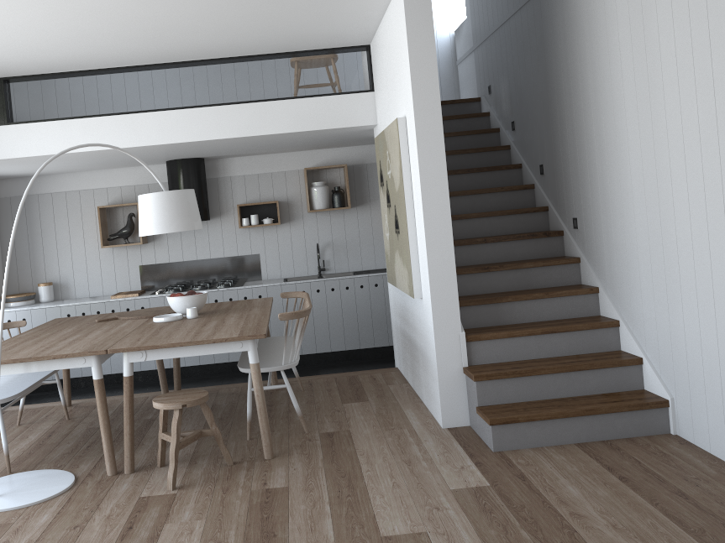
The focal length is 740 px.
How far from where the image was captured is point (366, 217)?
27.4 feet

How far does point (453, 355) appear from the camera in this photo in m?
4.78

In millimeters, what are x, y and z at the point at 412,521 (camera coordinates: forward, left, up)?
(3449, -226, -1125)

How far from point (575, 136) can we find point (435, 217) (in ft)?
4.35

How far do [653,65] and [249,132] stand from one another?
3349 millimetres

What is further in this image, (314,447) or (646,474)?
(314,447)

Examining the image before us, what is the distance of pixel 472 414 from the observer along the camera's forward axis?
4.72 meters

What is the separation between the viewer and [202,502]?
3856 mm

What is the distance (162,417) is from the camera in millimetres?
4342

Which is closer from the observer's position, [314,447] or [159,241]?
[314,447]

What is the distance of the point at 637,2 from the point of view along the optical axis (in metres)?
4.19

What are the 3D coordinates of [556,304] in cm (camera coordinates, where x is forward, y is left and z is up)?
(513, -130, -22)

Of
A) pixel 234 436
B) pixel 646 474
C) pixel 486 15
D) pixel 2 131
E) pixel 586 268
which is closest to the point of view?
pixel 646 474

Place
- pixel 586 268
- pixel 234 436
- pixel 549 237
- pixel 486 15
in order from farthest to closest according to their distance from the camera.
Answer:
pixel 486 15
pixel 549 237
pixel 586 268
pixel 234 436

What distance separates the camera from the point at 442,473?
402 cm

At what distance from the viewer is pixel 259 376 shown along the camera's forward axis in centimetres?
445

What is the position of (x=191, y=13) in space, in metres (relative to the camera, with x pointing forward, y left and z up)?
(4.79, 1.15, 1.73)

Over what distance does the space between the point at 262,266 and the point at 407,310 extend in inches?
114

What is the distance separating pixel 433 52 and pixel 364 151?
3686 millimetres

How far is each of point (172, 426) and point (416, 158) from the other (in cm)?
219

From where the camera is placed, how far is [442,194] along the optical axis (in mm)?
4698

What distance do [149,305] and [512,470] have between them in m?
4.74

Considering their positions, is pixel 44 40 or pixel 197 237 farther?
pixel 197 237
